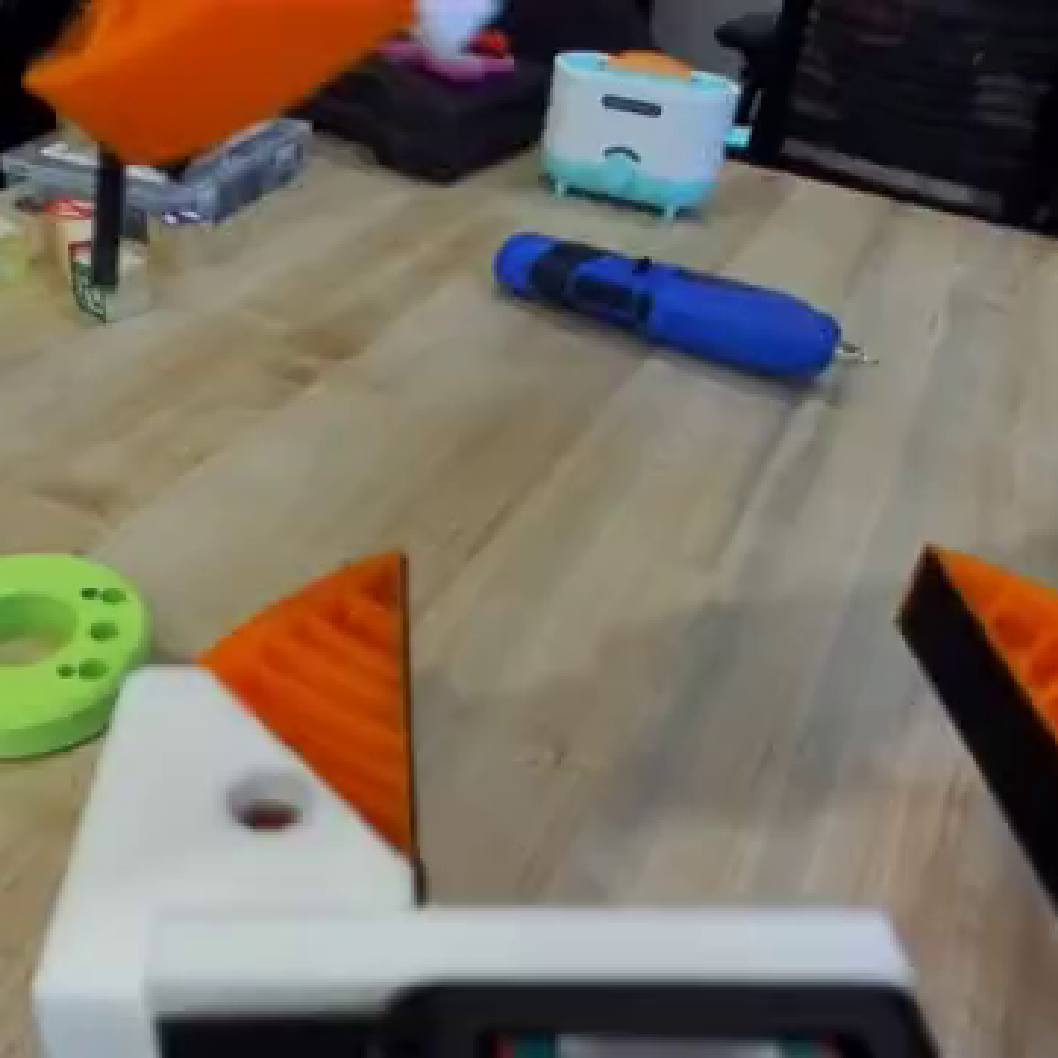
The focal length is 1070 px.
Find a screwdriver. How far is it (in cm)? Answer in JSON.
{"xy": [736, 324], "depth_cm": 58.9}
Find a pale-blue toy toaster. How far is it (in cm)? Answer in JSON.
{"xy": [639, 119], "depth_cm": 75.9}
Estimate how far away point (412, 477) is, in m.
0.501
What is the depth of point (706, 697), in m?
0.402
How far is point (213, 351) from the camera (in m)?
0.579
